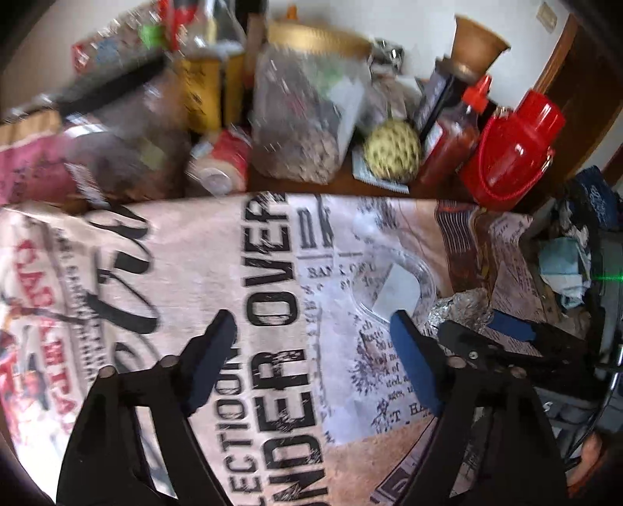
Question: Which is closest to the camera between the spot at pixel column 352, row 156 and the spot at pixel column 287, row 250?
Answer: It's the spot at pixel column 287, row 250.

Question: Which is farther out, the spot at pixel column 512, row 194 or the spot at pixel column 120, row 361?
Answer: Farther: the spot at pixel column 512, row 194

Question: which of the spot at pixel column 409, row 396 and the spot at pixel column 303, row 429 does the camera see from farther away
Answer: The spot at pixel column 409, row 396 is farther.

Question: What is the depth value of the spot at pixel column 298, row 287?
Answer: The camera is 7.2 inches from the spot at pixel column 298, row 287.

